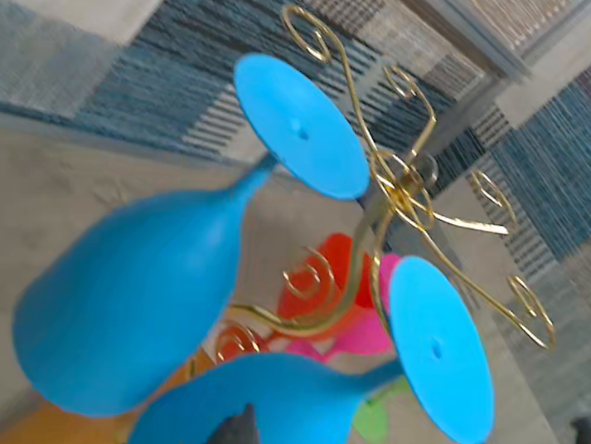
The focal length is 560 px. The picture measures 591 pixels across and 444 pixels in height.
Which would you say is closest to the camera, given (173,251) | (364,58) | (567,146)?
(173,251)

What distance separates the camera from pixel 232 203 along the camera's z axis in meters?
0.277

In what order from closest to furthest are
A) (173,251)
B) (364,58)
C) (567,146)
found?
1. (173,251)
2. (364,58)
3. (567,146)

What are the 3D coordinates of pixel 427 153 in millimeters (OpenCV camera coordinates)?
(253, -125, 1037)

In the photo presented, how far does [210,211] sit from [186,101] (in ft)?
1.568

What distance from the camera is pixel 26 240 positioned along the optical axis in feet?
1.848

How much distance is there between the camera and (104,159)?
678 mm

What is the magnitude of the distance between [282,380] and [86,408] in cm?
9.2

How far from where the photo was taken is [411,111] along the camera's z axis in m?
0.932

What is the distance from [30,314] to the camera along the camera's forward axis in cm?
30.5

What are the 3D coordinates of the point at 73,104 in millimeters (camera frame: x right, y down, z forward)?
(-233, -127, 667)

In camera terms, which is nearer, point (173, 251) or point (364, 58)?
point (173, 251)

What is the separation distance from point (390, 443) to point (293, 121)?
1.906 ft

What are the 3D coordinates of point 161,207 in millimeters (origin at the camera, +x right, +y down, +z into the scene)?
(-59, -9, 283)

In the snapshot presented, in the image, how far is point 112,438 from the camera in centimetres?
49.1

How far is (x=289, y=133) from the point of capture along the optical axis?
23.0cm

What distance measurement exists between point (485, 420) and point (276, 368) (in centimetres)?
10.3

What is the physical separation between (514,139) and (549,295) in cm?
26.0

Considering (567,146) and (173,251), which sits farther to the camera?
(567,146)

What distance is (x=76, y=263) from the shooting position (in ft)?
0.960

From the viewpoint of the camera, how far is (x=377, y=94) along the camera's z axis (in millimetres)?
853

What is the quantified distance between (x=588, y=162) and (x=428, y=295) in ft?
2.406
